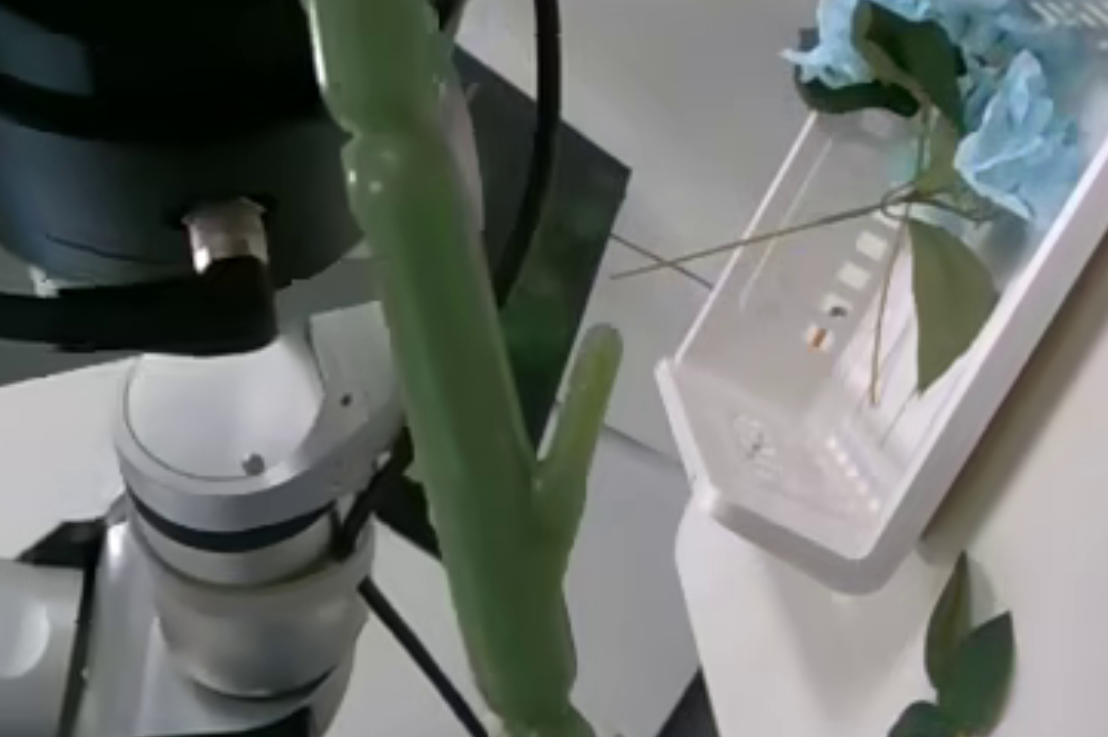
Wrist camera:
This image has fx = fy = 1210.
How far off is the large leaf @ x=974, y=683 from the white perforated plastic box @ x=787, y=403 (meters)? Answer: 0.317 m
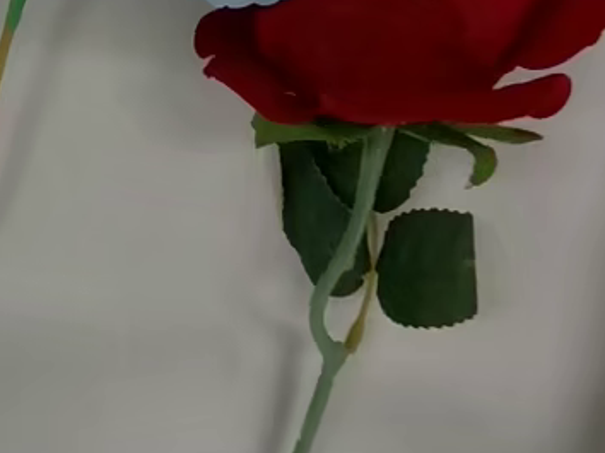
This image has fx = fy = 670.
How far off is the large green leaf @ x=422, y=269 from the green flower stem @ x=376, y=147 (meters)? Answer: 0.037 m
